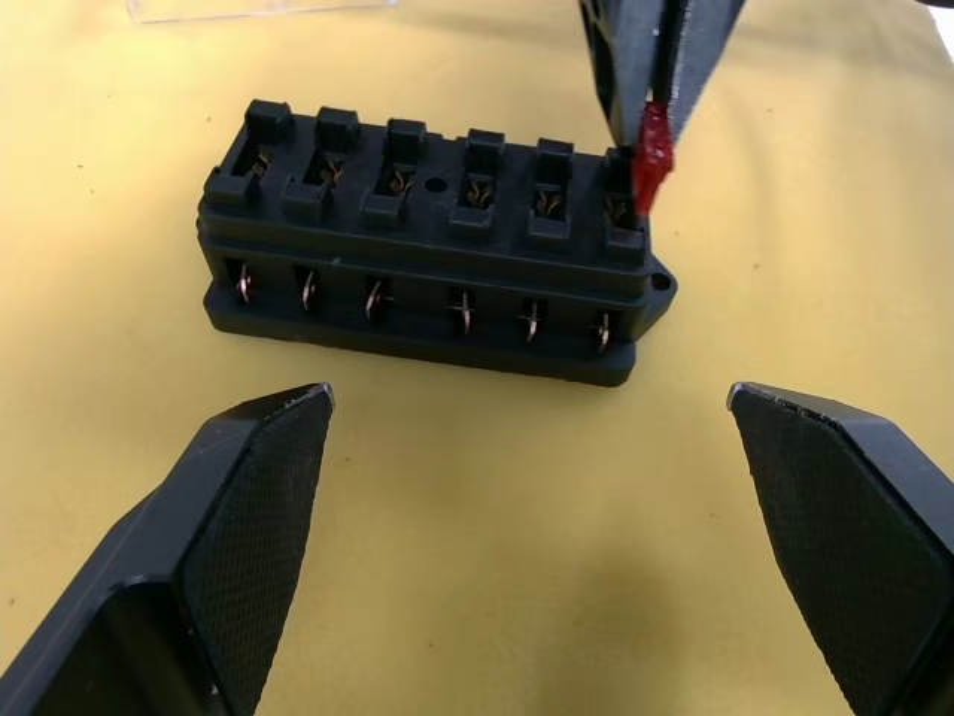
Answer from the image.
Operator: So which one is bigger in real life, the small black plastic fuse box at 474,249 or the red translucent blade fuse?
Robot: The small black plastic fuse box.
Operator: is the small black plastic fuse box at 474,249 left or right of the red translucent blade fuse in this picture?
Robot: Left.
